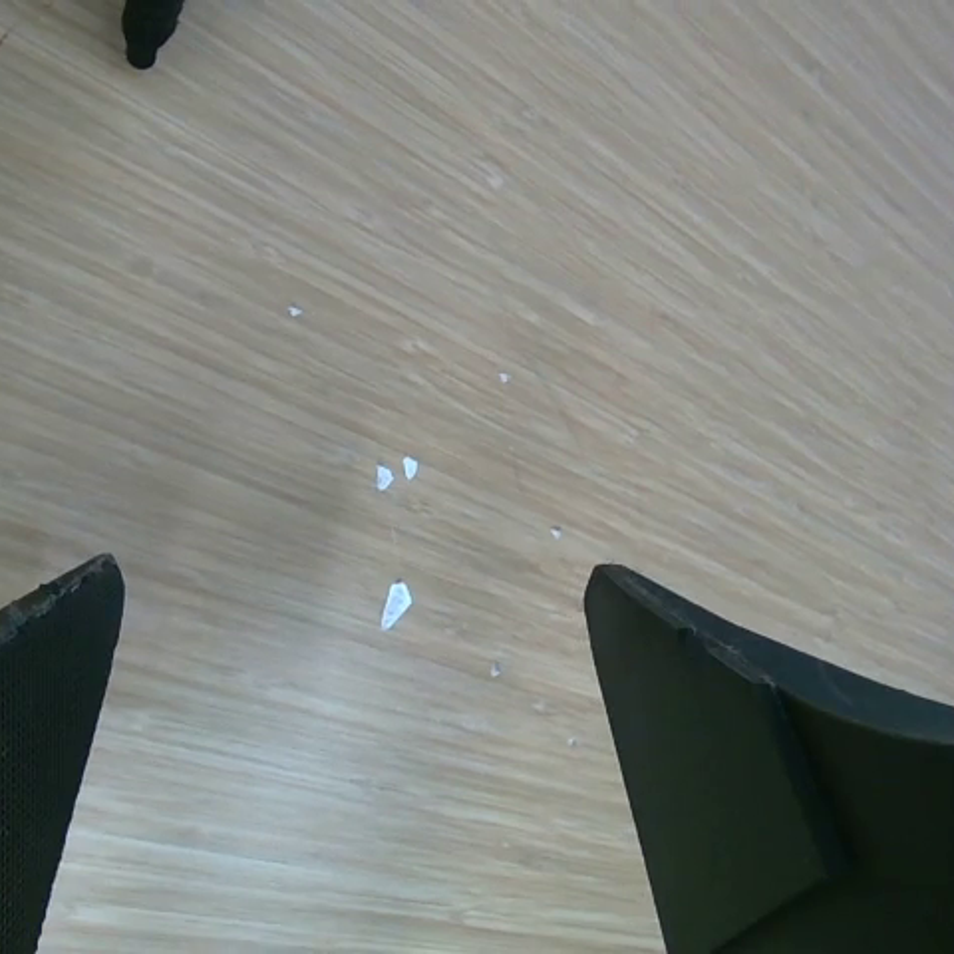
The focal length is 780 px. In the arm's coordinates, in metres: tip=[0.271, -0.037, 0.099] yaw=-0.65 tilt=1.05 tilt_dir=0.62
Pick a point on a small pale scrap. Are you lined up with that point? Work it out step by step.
Small pale scrap: at (400, 595)
Spot straight below the gripper: (223, 570)
Gap right in the picture ≈ 0.059 m
Gap up in the picture ≈ -0.009 m
Picture right, in the arm's axes = (cos(yaw), sin(yaw)) = (cos(-0.65), sin(-0.65)) = (0.796, -0.605)
Picture up, in the arm's axes = (-sin(yaw), cos(yaw)) = (0.605, 0.796)
Move = gap right × picture right + gap up × picture up = 0.059 × (0.796, -0.605) + (-0.009) × (0.605, 0.796) = (0.042, -0.043) m
Goal = tip + move = (0.271, -0.037) + (0.042, -0.043) = (0.313, -0.080) m
Distance to move = √(0.042² + (-0.043)²) = 0.060 m
Lined up (within 0.02 m)? 0.060 ≥ 0.02, so no
